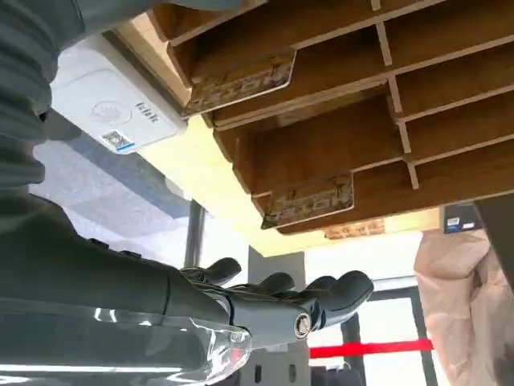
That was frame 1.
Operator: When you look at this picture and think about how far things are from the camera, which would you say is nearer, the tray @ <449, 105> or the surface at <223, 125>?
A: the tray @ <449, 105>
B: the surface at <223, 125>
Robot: A: the tray @ <449, 105>
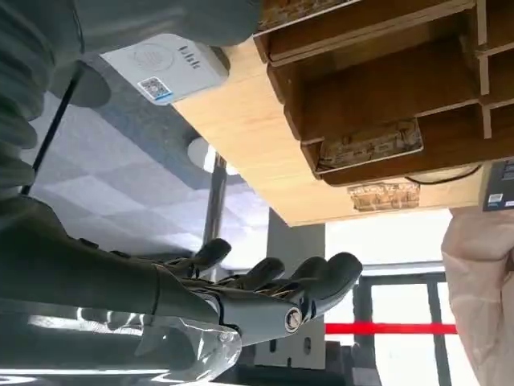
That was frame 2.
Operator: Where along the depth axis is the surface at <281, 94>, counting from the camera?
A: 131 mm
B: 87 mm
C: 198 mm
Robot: C: 198 mm
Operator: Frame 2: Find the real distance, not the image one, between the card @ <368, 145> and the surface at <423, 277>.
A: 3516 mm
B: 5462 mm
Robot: A: 3516 mm
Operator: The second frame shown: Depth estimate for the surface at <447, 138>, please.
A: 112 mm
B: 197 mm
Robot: B: 197 mm
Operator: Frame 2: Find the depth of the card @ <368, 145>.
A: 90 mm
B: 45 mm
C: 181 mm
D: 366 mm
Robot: C: 181 mm
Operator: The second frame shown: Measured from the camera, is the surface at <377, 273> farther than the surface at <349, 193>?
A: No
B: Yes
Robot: B: Yes
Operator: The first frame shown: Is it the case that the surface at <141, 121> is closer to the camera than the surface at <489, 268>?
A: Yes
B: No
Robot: A: Yes
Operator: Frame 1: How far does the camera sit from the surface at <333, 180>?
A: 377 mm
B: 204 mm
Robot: B: 204 mm
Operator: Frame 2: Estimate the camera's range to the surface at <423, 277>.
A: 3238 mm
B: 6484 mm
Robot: A: 3238 mm
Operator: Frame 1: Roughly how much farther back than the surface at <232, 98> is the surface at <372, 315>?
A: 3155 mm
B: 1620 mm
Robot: A: 3155 mm
